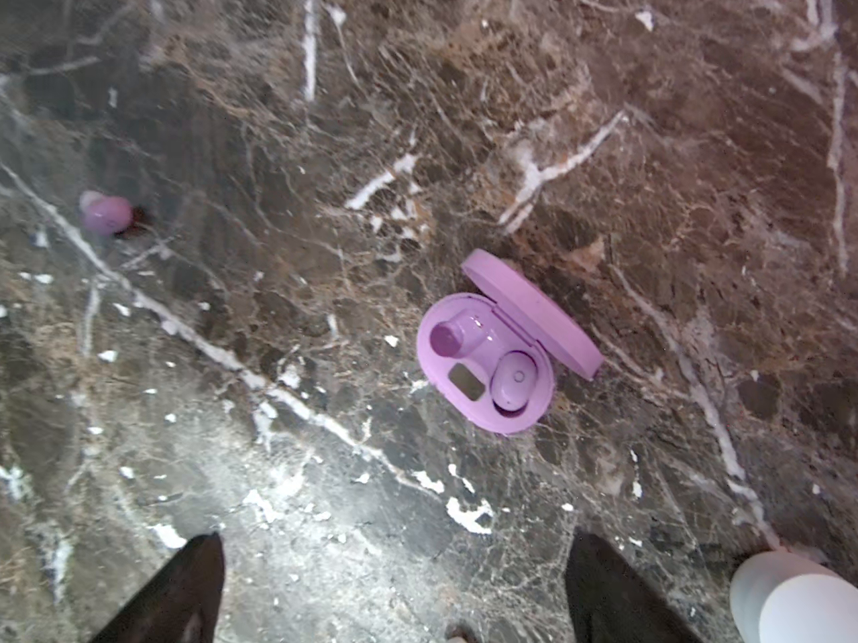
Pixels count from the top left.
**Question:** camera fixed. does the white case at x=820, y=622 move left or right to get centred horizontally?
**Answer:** Left

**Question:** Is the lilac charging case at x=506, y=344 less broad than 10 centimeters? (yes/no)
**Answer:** Yes

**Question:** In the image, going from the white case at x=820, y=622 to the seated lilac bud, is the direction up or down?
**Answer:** Up

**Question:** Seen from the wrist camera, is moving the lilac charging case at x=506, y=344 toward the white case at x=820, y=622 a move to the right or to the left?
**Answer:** Right

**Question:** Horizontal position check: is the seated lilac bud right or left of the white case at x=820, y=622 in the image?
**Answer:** Left

